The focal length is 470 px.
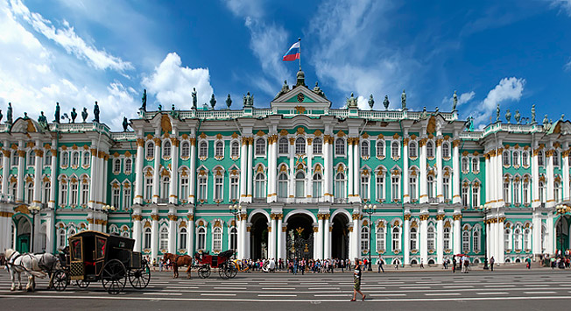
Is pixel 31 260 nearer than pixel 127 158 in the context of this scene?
Yes

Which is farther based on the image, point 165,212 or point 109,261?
point 165,212

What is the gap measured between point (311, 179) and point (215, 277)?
18.1 meters

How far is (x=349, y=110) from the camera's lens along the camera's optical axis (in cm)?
4912

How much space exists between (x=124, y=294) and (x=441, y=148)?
38.1m

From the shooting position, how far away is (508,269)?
43.7 m

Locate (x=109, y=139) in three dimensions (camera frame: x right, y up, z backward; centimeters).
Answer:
(-1960, 175, -5169)

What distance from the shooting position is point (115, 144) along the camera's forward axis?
173 feet

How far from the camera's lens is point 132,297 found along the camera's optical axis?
765 inches

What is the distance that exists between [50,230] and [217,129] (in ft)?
67.6

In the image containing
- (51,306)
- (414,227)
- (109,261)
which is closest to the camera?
(51,306)

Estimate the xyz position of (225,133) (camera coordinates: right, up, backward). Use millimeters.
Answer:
(-6387, 2331, -49531)

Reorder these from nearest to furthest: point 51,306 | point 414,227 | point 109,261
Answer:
point 51,306, point 109,261, point 414,227

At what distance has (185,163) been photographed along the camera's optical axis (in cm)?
4909

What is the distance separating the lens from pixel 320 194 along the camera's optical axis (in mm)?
47719

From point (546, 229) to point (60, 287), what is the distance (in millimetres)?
47284

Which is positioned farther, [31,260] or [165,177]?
[165,177]

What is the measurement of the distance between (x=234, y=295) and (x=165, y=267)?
24348 millimetres

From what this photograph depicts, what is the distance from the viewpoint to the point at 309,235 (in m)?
50.7

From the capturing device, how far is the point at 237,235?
4688cm

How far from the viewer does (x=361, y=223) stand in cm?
4716

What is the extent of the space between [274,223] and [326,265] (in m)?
7.52

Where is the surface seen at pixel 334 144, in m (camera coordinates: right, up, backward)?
(5.08, 1.19, -48.62)
